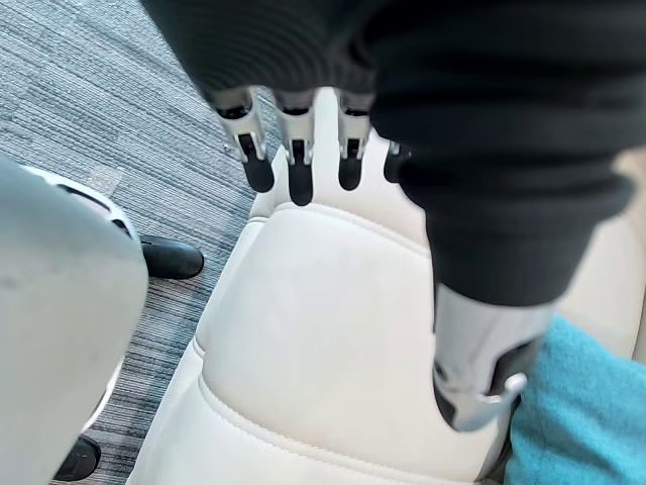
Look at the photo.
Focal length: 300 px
<question>Does the spot at pixel [524, 261] or the spot at pixel [133, 401] sit farther from the camera? Answer in a sentence.</question>
<answer>Looking at the spot at pixel [524, 261] and the spot at pixel [133, 401], the one further back is the spot at pixel [133, 401].</answer>
<question>Looking at this photo, is the spot at pixel [98, 51] or the spot at pixel [440, 454] farther from where the picture was taken? Answer in a sentence.</question>
<answer>Between the spot at pixel [98, 51] and the spot at pixel [440, 454], the greater distance from the camera belongs to the spot at pixel [98, 51].</answer>
<question>Which is at a greater distance from the camera, the spot at pixel [575, 354] or the spot at pixel [110, 403]? Answer in a sentence.</question>
<answer>Of the pair the spot at pixel [575, 354] and the spot at pixel [110, 403], the one farther out is the spot at pixel [110, 403].</answer>
<question>What is the distance between the camera and the spot at pixel [339, 211]? Use centimeters. A rough figure will do. Answer in a sentence.</question>
<answer>The spot at pixel [339, 211] is at a depth of 28 centimetres.</answer>
